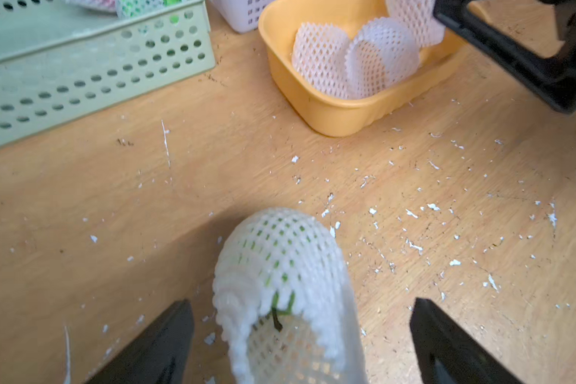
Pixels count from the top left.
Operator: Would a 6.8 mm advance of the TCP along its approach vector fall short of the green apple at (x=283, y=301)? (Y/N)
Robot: Y
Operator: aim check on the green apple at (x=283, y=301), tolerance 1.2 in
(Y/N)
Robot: Y
